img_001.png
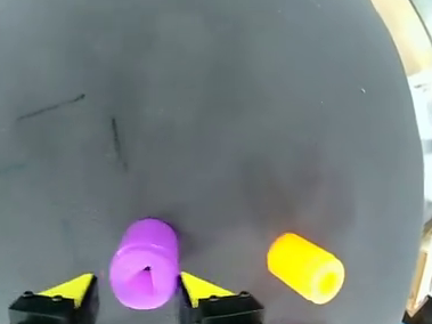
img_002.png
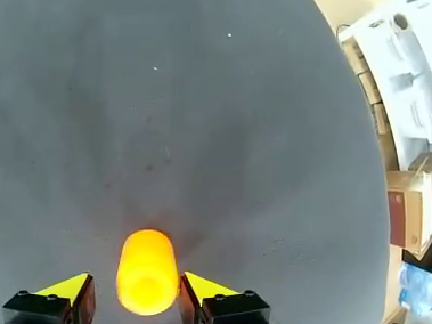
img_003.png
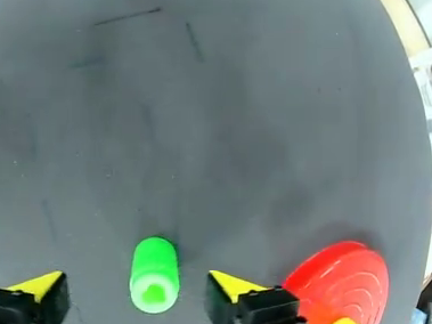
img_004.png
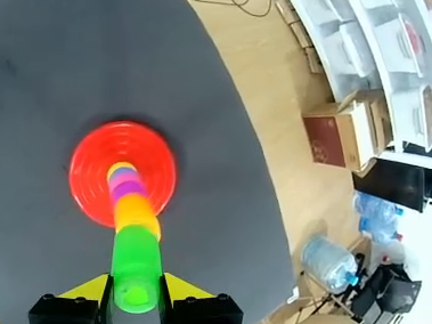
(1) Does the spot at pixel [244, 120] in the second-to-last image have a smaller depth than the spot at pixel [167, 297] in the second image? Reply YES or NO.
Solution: NO
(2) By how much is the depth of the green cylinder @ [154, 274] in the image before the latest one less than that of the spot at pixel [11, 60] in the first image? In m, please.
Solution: 0.029 metres
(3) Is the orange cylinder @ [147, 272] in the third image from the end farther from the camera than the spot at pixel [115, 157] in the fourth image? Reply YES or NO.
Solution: NO
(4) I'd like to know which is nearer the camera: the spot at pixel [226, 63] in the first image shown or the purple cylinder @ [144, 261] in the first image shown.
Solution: The purple cylinder @ [144, 261] in the first image shown
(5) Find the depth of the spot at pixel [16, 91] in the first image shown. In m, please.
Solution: Around 0.125 metres
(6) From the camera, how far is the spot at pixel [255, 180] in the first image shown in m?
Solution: Around 0.155 metres
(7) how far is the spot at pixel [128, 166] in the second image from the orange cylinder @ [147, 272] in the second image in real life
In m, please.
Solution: Around 0.068 metres
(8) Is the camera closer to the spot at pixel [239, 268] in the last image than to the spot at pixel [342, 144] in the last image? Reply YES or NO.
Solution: YES
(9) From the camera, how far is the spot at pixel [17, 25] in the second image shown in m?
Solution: Around 0.117 metres
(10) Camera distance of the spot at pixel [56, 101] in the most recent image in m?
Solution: Around 0.316 metres
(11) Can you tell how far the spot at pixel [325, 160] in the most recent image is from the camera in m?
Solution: Around 1.422 metres
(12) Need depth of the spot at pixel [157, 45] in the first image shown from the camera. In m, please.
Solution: Around 0.147 metres
